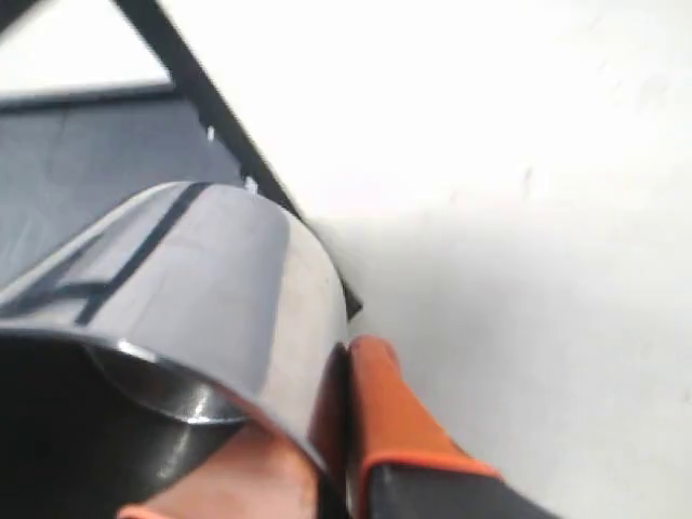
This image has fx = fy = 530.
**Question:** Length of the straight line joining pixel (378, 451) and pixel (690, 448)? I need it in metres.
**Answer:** 0.322 m.

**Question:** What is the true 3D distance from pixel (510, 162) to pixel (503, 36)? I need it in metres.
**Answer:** 0.109 m.

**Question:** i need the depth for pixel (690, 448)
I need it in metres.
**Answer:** 0.311 m.

